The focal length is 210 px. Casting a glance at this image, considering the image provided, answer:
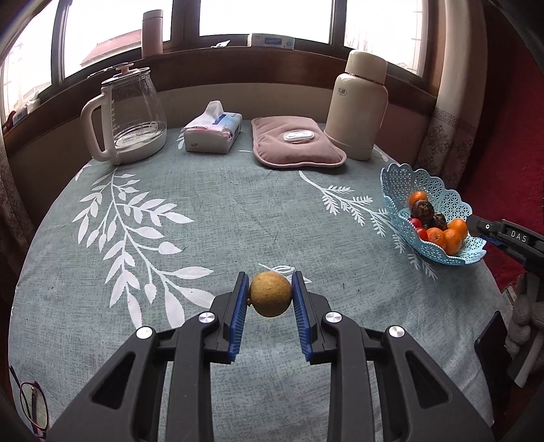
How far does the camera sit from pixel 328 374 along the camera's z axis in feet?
0.445

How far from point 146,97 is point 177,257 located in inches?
13.64

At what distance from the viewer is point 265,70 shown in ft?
1.588

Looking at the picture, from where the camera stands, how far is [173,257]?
0.688 feet

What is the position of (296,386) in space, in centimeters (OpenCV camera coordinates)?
(2.1, 12.8, 12.8)

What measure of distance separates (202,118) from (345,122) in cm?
30.4

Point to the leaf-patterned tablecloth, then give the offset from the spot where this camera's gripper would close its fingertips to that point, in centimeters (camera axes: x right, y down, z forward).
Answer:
[170,238], offset (-11.6, -1.8, 9.6)

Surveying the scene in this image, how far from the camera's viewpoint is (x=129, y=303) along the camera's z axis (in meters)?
0.163

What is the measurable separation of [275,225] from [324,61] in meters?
0.577

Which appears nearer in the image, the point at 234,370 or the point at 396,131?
the point at 234,370

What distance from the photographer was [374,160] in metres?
0.437

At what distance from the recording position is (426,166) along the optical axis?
0.767m

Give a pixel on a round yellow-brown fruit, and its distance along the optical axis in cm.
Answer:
(270, 294), 10.7 cm

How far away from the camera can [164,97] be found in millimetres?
463

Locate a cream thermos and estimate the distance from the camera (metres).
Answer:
(357,105), 0.350 metres

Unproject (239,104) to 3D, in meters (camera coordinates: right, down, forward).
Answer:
(-0.089, -0.354, 0.541)

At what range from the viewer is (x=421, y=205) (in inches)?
10.27

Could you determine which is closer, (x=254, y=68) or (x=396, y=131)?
(x=254, y=68)

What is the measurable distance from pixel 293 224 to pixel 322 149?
0.178 meters

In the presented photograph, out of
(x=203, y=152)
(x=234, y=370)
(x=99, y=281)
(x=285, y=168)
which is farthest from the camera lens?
(x=203, y=152)

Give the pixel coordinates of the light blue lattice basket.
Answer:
(452, 204)

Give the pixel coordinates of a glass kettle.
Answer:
(128, 116)

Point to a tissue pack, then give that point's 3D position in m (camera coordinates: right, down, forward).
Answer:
[214, 131], at (-0.104, -0.173, 0.354)
